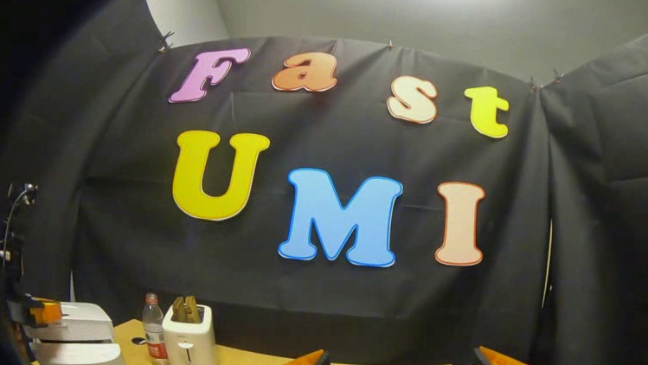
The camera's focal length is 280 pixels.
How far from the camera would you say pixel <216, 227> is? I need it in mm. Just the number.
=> 834
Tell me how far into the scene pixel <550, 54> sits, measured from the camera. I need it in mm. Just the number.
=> 1175
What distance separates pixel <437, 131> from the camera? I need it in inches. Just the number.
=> 36.2
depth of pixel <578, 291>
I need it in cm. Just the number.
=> 51.4
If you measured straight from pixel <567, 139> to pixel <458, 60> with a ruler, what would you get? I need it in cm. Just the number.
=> 61.7
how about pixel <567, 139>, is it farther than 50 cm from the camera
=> Yes.
